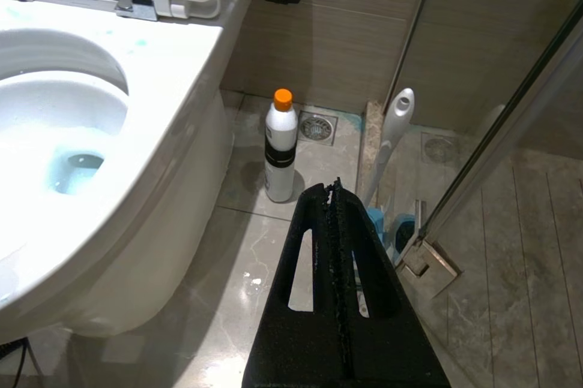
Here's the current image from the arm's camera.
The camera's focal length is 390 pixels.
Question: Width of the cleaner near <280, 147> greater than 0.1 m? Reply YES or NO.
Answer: NO

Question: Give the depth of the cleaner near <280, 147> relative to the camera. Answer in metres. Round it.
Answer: 0.70

